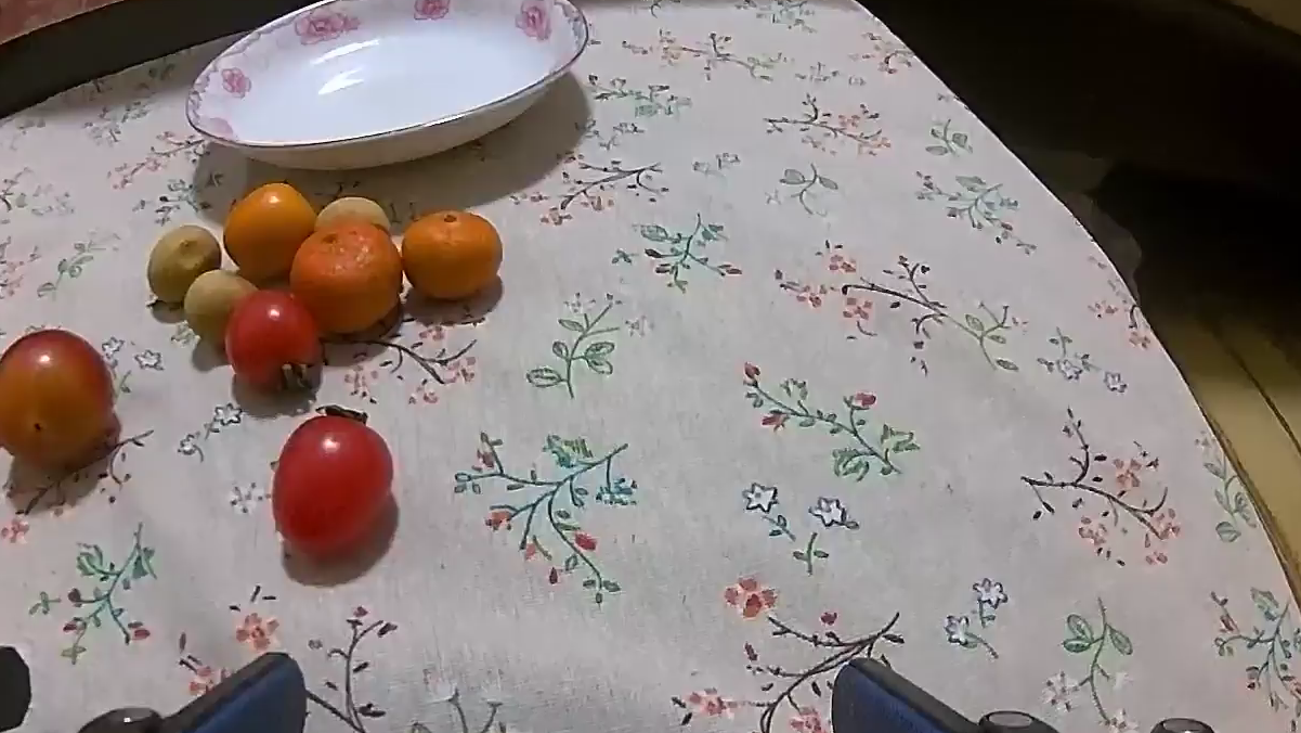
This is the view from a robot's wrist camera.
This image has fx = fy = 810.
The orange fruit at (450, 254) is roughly 0.032 m across.
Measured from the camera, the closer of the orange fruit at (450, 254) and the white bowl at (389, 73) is the orange fruit.
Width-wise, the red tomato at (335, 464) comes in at 0.030 m.
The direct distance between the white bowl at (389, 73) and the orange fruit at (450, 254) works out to 0.183 m.
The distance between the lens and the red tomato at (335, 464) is 0.190 m.
